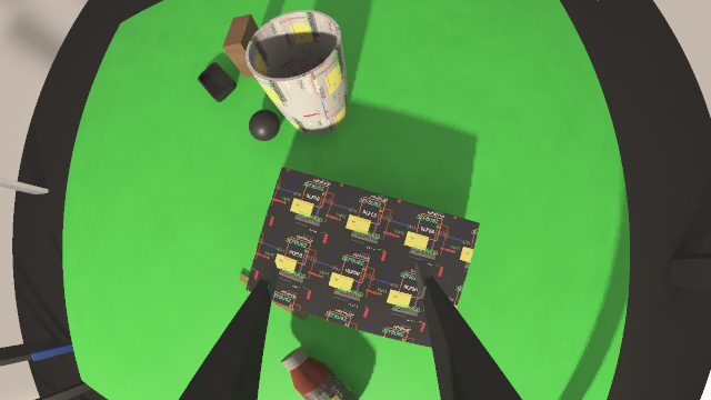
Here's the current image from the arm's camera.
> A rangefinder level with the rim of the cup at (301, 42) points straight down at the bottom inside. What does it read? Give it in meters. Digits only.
0.128
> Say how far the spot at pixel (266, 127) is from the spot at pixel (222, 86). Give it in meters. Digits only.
0.138
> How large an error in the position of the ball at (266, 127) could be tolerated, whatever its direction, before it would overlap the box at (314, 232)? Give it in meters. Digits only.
0.055
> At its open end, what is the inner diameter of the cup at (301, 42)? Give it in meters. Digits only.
0.081
